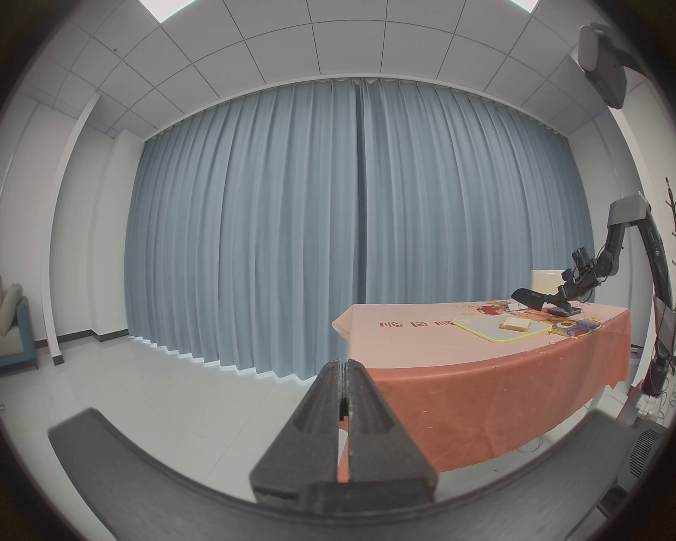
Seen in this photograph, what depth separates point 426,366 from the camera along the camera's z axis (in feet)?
0.843

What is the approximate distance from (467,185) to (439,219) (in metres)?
0.430

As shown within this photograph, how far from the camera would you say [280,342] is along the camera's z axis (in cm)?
134.0

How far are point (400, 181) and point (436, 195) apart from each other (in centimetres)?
31.3

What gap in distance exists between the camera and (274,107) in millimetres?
1366

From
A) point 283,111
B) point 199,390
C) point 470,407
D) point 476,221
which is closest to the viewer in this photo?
point 470,407

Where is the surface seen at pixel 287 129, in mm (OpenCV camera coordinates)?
(-432, -1230, 1342)

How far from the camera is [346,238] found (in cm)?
129.1

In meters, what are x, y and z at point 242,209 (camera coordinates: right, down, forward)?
(-0.789, -0.499, 1.382)

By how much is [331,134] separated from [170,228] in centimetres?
177.5

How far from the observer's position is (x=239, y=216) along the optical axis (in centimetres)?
137.9

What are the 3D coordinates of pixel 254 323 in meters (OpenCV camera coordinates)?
(-0.654, 0.422, 1.340)

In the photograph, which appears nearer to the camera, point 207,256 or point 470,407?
point 470,407

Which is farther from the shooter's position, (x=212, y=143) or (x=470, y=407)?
(x=212, y=143)

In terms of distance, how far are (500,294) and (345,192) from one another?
152.2cm

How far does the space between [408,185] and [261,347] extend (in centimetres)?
171.9

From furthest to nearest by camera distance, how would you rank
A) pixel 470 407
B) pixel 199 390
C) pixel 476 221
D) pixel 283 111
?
1. pixel 283 111
2. pixel 476 221
3. pixel 199 390
4. pixel 470 407

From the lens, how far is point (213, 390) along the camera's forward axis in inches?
40.06

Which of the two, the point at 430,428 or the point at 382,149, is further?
the point at 382,149

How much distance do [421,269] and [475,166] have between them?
107.1 cm

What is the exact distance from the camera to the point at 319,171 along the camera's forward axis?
133.5cm

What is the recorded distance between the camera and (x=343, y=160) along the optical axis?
1304 millimetres

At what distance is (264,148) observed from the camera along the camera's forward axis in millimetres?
1358
